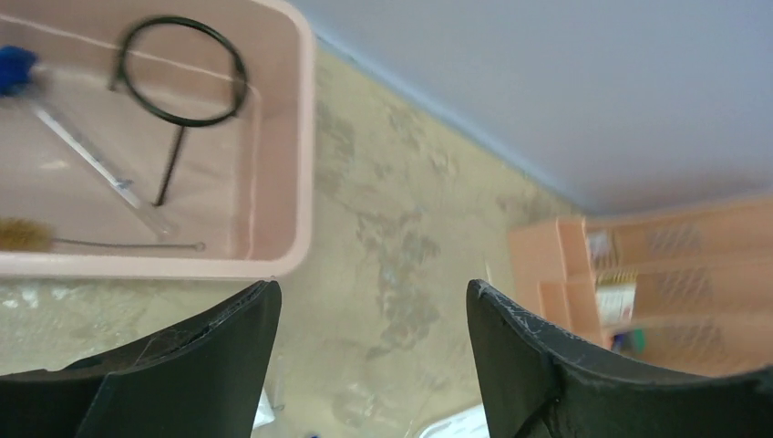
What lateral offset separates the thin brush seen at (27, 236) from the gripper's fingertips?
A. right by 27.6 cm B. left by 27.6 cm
B.
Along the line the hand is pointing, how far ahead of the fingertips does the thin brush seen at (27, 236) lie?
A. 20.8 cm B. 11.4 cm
B.
